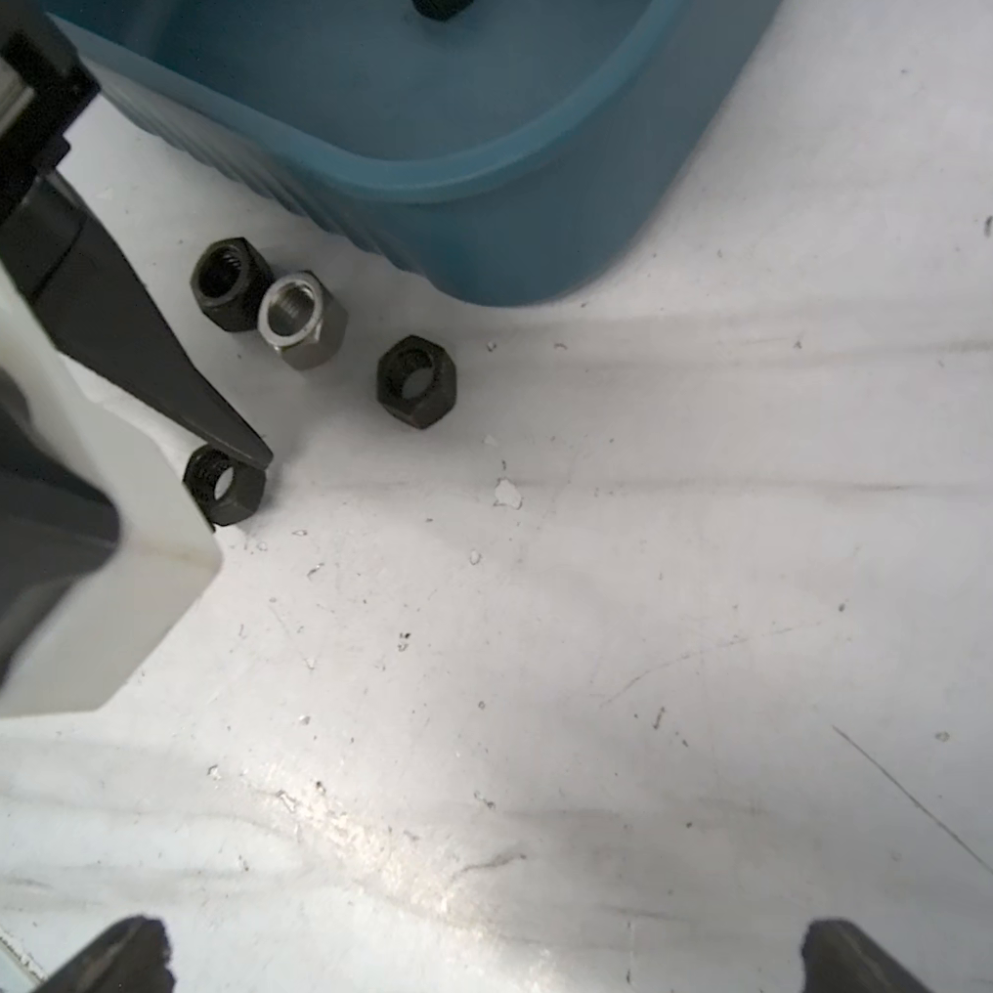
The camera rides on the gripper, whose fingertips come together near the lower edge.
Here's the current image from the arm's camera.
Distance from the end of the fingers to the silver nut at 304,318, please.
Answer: The separation between the fingertips and the silver nut at 304,318 measures 0.182 m.
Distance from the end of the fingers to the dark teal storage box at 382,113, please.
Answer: The separation between the fingertips and the dark teal storage box at 382,113 measures 0.233 m.
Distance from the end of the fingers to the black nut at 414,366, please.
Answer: The separation between the fingertips and the black nut at 414,366 measures 0.149 m.
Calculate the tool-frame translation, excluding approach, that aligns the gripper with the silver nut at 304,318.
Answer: The alignment correction needed for the silver nut at 304,318 in the gripper's own frame is 0.060 m left and 0.065 m up.
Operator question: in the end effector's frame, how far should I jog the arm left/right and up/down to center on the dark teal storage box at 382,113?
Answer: In the end effector's frame, pointing the fingers straight at the dark teal storage box at 382,113 calls for a shift of 0.036 m left and 0.120 m up.
